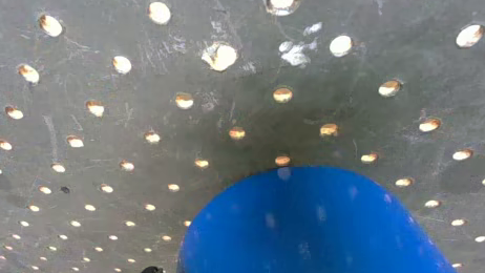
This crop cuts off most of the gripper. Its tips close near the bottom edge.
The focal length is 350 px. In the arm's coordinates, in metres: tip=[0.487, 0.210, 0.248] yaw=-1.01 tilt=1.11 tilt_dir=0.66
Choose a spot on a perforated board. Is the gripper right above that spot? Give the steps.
Perforated board: at (92, 59)
Where the gripper would land: (217, 271)
Offset right in the picture ≈ -0.022 m
Offset up in the picture ≈ 0.036 m
Picture right, in the arm's axes = (cos(yaw), sin(yaw)) = (cos(-1.01), sin(-1.01)) = (0.532, -0.847)
Picture up, in the arm's axes = (-sin(yaw), cos(yaw)) = (0.847, 0.532)
Move = offset right × picture right + offset up × picture up = -0.022 × (0.532, -0.847) + 0.036 × (0.847, 0.532) = (0.019, 0.038) m
New position = tip + move = (0.487, 0.210) + (0.019, 0.038) = (0.506, 0.248) m
Length of the move = √(0.019² + 0.038²) = 0.042 m
Lined up (within 0.02 m)? 0.042 ≥ 0.02, so no
